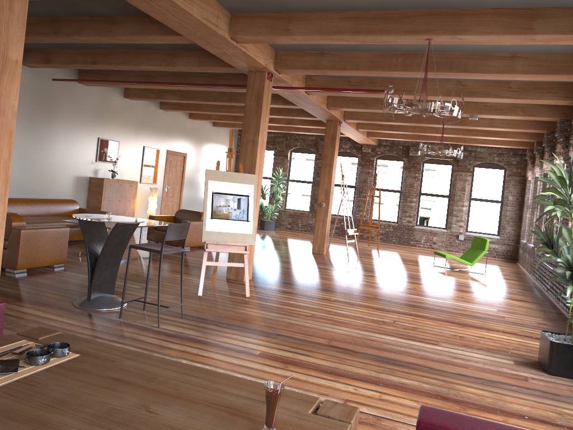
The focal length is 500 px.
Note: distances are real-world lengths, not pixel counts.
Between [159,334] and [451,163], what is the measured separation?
41.5 ft

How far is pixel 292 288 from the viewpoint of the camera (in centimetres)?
719

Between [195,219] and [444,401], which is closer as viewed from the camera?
[444,401]

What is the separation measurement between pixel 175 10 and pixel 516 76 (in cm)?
418

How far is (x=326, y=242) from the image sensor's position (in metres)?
11.5

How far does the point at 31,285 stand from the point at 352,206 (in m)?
11.7

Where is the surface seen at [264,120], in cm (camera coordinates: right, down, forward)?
(-33, -106, 733)

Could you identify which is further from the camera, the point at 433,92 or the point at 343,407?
the point at 433,92

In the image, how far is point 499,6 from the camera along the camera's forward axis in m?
4.78

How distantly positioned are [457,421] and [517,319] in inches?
212

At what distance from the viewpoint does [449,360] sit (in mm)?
4602

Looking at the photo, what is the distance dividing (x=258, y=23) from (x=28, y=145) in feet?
19.2

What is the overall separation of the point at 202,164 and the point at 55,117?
5.98m

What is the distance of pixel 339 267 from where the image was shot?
31.6ft

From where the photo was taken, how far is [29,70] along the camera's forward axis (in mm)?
9118

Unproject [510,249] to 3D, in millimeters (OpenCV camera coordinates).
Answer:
(6548, 1691, 14483)

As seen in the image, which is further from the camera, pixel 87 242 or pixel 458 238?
pixel 458 238

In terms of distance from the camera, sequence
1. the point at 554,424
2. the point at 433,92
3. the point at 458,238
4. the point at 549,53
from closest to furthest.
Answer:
1. the point at 554,424
2. the point at 433,92
3. the point at 549,53
4. the point at 458,238

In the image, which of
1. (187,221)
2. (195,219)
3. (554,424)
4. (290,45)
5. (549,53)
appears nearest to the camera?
(554,424)

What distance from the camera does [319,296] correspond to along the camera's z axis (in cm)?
682

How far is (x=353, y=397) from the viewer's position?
3.53 meters

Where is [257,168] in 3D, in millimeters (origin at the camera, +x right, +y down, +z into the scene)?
(-423, -350, 7284)

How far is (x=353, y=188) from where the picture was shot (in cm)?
1626
